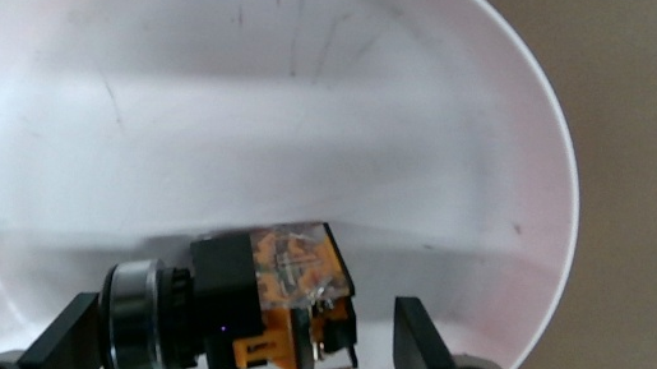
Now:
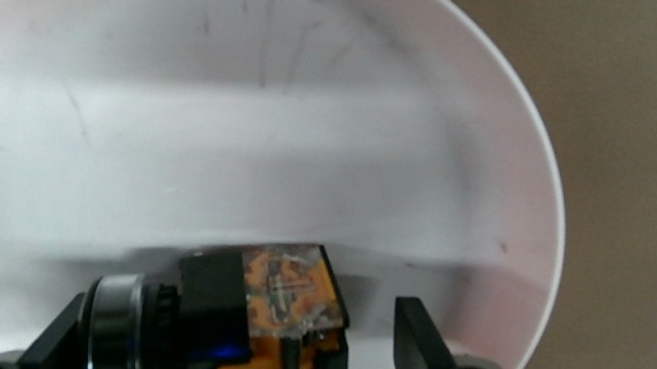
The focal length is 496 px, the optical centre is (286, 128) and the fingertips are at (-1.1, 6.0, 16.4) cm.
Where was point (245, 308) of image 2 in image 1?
[256, 284]
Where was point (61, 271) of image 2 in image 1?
[93, 253]
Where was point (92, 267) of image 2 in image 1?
[122, 249]
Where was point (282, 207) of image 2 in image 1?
[306, 191]
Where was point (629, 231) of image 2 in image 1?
[636, 215]
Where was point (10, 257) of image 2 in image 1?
[44, 241]
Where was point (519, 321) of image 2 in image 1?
[530, 302]
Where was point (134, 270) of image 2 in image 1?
[151, 254]
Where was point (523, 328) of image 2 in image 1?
[534, 310]
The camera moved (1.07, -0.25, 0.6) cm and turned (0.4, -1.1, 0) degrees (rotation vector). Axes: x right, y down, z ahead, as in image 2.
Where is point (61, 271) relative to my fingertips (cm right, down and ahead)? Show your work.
In image 1: (93, 253)
Lens distortion: small
Corrected for the turn = (93, 253) rotated by (-0.4, 1.1, 0) degrees = (104, 256)
Shift in x = 104 - 61 = 43 px
Pixels from centre = 104 - 286 = -182 px
Depth = (focal length * move right - pixels from centre * move ahead) / shift = (496 * 1.07 - (-182) * 0.6) / 43 = (530.72 - (-109.2)) / 43 = 639.92 / 43 = 14.9 cm
Right of the camera = (x - centre x) * depth / focal length = (61 - 286) * 14.9 / 496 = -6.8 cm
Down from the camera = (y - centre y) * depth / focal length = (271 - 128) * 14.9 / 496 = 4.3 cm
From the fingertips = (right, down, depth) - fingertips = (-6.8, 4.3, 14.9) - (-1.1, 6.0, 16.4) = (-5.7, -1.7, -1.5) cm
Between the fingers? no
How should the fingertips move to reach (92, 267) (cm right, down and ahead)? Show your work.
In image 1: (122, 249)
Lens distortion: small
Corrected for the turn = (122, 249) rotated by (-0.4, 1.1, 0) degrees = (132, 252)
Shift in x = 132 - 92 = 40 px
Pixels from centre = 132 - 286 = -154 px
Depth = (focal length * move right - pixels from centre * move ahead) / shift = (496 * 1.07 - (-154) * 0.6) / 40 = (530.72 - (-92.4)) / 40 = 623.12 / 40 = 15.6 cm
Right of the camera = (x - centre x) * depth / focal length = (92 - 286) * 15.6 / 496 = -6.1 cm
Down from the camera = (y - centre y) * depth / focal length = (267 - 128) * 15.6 / 496 = 4.4 cm
From the fingertips = (right, down, depth) - fingertips = (-6.1, 4.4, 15.6) - (-1.1, 6.0, 16.4) = (-5.0, -1.6, -0.8) cm
Between the fingers? no
